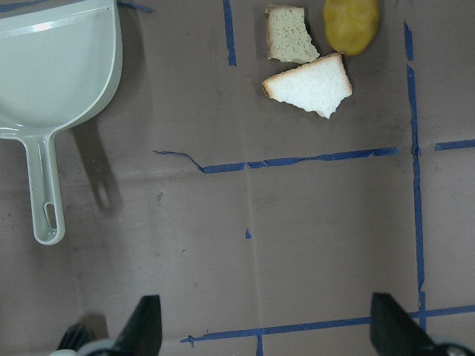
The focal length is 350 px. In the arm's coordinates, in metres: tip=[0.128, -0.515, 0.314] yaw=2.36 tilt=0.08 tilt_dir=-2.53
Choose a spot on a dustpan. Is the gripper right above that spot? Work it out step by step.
Dustpan: pixel (61, 52)
Where the gripper would land: (245, 213)
Gap right in the image ≈ -0.235 m
Gap up in the image ≈ 0.222 m
Image right, in the arm's axes = (cos(yaw), sin(yaw)) = (cos(2.36), sin(2.36)) = (-0.710, 0.704)
Image up, in the arm's axes = (-sin(yaw), cos(yaw)) = (-0.704, -0.710)
Move = gap right × image right + gap up × image up = -0.235 × (-0.710, 0.704) + 0.222 × (-0.704, -0.710) = (0.011, -0.323) m
Goal = tip + move = (0.128, -0.515) + (0.011, -0.323) = (0.139, -0.838) m
Length of the move = √(0.011² + (-0.323)²) = 0.323 m
Lined up (within 0.02 m)? 0.323 ≥ 0.02, so no
